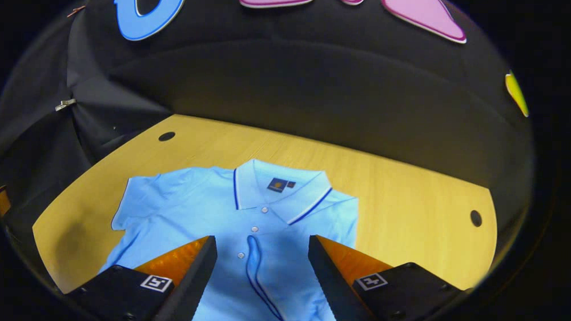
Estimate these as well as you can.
Weighing the surface at (144, 150) against the surface at (403, 221) for camera distance, the nearer is the surface at (403, 221).
The picture puts the shirt @ (191, 212) at a depth of 26 cm.
Of the surface at (187, 224) and the surface at (102, 158), the one sitting further away is the surface at (102, 158).
In the comparison between the surface at (381, 63) and the surface at (287, 69), the closer to the camera is the surface at (381, 63).
